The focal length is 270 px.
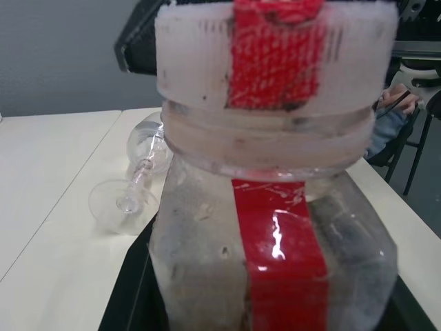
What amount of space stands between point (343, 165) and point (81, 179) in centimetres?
36.9

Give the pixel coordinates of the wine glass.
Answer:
(139, 176)

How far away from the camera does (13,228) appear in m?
0.294

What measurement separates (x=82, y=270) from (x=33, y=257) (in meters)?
0.058

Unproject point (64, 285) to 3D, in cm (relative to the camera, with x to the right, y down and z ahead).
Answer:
(-13.5, 10.3, 23.1)

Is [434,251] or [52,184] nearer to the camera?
[434,251]

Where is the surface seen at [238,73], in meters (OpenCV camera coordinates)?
(0.004, -0.021, 0.062)

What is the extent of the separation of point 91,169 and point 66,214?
0.305 ft

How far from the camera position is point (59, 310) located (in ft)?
0.696

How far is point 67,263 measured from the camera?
0.250 m

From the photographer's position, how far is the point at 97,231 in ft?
0.922

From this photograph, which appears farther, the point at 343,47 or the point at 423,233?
the point at 423,233

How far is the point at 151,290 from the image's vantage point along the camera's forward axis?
6.2cm

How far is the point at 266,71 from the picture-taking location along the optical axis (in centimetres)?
6.0

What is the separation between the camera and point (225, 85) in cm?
6.3

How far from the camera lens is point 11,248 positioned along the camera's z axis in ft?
0.886

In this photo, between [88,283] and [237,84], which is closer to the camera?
[237,84]
